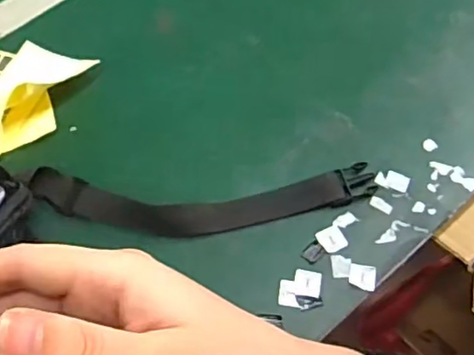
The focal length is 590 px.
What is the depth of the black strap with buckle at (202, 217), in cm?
47.7
